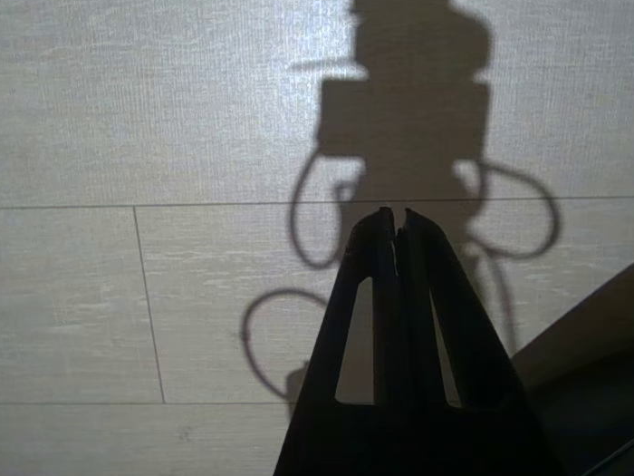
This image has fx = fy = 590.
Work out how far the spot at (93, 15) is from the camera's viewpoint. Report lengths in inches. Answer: The z-distance from the camera to the spot at (93, 15) is 17.9 in.
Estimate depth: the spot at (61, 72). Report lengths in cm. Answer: The depth of the spot at (61, 72) is 46.8 cm.
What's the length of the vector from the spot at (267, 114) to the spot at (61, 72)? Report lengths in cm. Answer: The 3D distance between the spot at (267, 114) and the spot at (61, 72) comes to 16.3 cm.
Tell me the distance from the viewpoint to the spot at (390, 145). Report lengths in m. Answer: The range from the camera to the spot at (390, 145) is 0.471 m.
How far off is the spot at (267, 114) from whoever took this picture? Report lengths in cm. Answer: Measured from the camera, the spot at (267, 114) is 46.9 cm away.
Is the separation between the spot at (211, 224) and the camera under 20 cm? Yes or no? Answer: No
